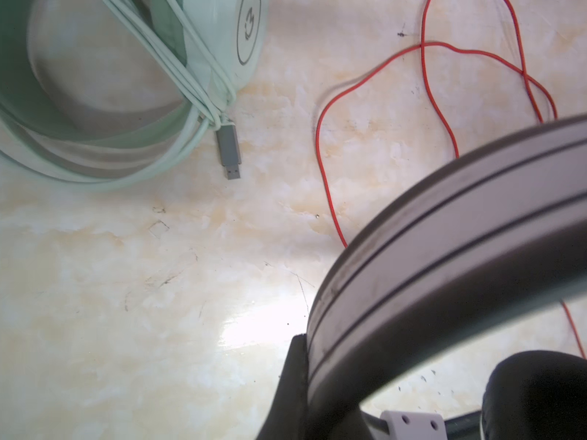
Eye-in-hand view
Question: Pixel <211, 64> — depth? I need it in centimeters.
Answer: I'd say 15.5 cm.

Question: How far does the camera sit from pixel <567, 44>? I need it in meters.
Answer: Pixel <567, 44> sits about 0.289 m away.

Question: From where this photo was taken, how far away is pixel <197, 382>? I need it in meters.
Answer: The camera is 0.237 m from pixel <197, 382>.

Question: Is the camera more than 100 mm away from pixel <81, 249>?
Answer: Yep.

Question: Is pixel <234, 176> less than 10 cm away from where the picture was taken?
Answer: Nope.

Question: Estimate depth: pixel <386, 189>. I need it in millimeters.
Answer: Somewhere near 258 mm.

